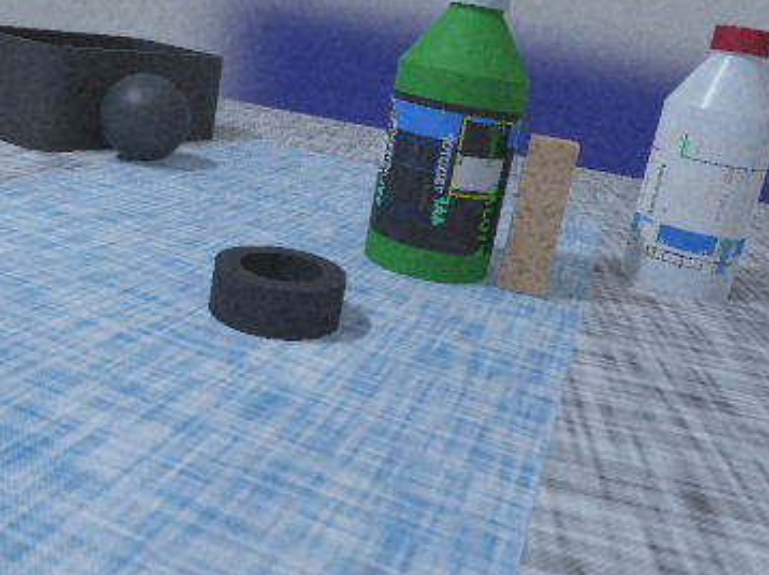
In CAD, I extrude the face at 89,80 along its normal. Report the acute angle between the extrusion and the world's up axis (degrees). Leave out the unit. 90
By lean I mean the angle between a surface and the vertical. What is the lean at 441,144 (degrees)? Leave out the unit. 0
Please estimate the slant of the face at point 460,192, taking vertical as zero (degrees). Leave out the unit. 0
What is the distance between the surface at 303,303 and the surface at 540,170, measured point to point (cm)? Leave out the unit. 14.8
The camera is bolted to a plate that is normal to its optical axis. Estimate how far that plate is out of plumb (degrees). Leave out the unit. 19
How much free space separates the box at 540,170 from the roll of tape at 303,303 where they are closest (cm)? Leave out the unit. 10.3
